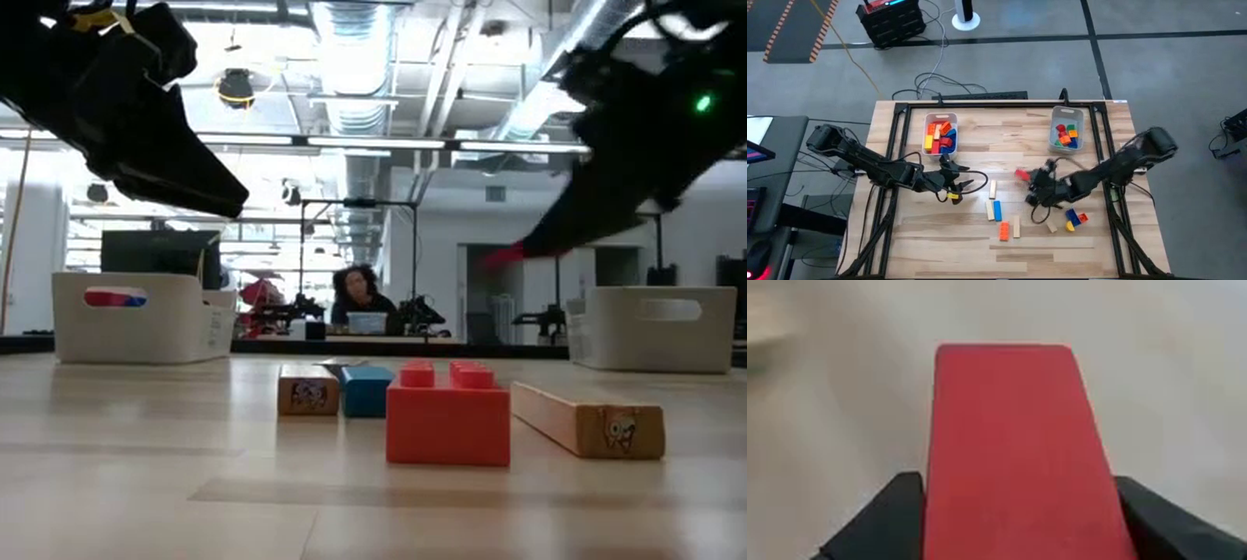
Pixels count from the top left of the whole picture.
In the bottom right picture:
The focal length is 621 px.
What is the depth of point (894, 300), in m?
0.253
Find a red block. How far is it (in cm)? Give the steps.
Pixel: (1020, 473)
Opposite edges: (925, 484), (1116, 484)
Size in the image = 1116 - 925 = 191 px
Physical size: about 3.0 cm
Depth = focal length * physical size / size in the image = 621 * 3.0 / 191 = 9.8 cm
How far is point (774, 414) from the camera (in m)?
0.214
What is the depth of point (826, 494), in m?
0.200
